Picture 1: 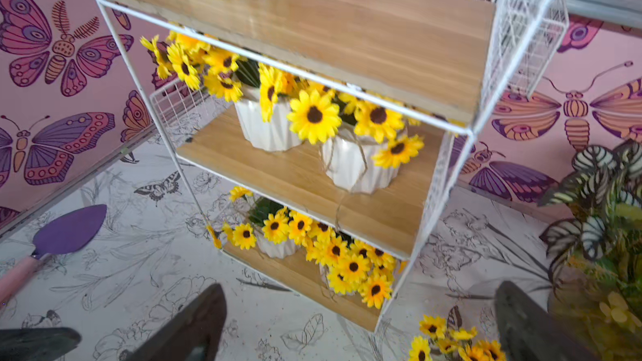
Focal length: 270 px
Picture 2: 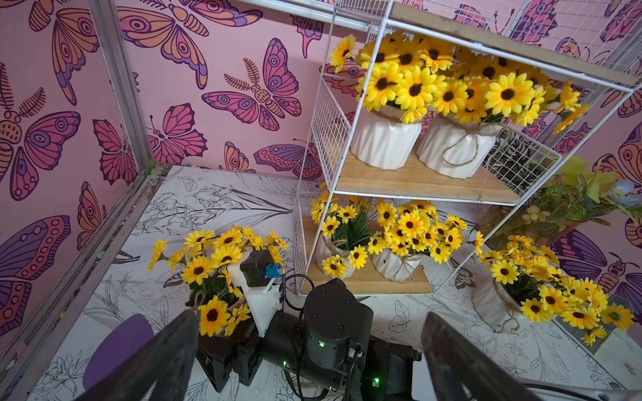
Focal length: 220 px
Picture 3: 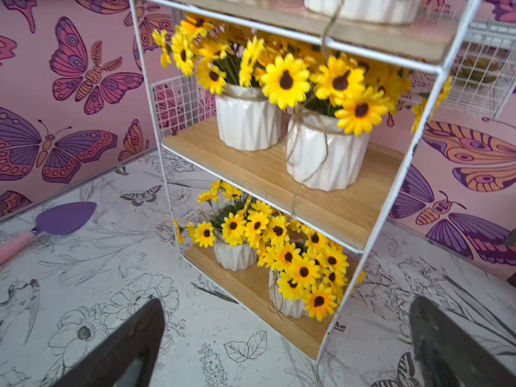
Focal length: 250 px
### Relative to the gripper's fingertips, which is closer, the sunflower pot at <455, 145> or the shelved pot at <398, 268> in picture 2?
The sunflower pot

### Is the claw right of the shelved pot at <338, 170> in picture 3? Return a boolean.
False

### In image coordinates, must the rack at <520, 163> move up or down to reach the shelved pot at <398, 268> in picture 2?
Down

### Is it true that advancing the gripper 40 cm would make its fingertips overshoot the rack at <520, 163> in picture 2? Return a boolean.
True

